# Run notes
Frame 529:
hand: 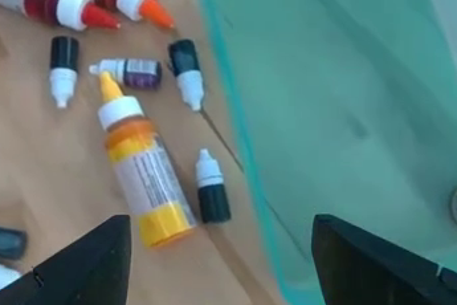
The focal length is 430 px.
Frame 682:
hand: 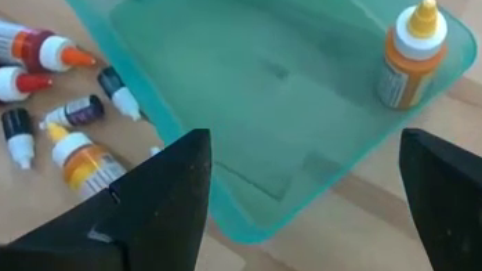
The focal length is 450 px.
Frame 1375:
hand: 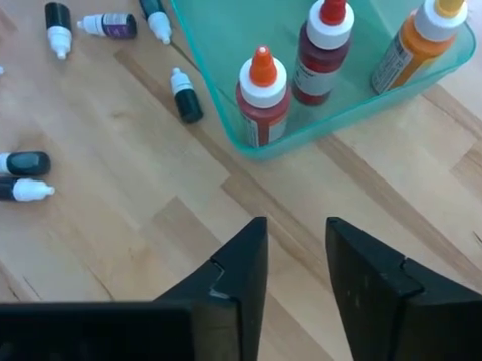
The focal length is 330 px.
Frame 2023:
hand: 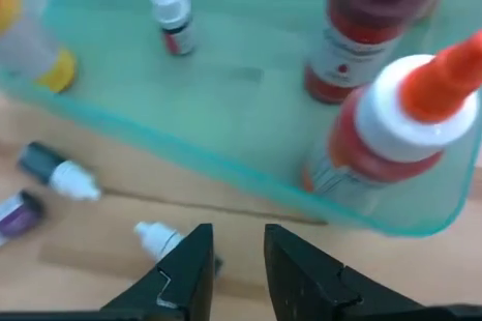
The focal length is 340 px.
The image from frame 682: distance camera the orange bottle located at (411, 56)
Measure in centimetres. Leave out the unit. 24.8
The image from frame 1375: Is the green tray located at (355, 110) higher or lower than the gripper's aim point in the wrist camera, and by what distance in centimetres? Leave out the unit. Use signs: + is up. 1.8
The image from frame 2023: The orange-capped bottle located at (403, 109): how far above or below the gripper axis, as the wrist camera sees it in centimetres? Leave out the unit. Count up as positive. 4.3
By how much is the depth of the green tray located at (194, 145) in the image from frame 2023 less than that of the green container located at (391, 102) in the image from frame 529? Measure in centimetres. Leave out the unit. 10.7
